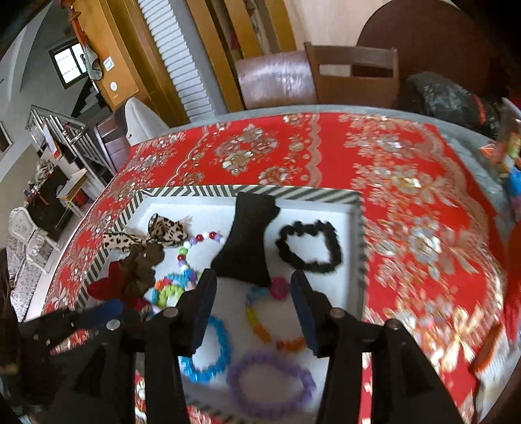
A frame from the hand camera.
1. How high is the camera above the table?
The lens's height over the table is 185 millimeters.
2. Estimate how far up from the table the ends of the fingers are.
To bring its tips level with the table, the hand must descend 65 millimeters.
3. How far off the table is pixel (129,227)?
Relative to the table, the height of pixel (129,227) is 16 millimeters.
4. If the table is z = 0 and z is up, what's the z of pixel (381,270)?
Relative to the table, the height of pixel (381,270) is 0 millimeters.
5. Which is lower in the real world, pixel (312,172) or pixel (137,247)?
The one that's lower is pixel (312,172).
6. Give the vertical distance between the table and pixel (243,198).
Relative to the table, the height of pixel (243,198) is 34 millimeters.
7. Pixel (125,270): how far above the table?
Measured up from the table, pixel (125,270) is at 34 millimeters.
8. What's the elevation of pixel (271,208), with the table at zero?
Pixel (271,208) is 22 millimeters above the table.
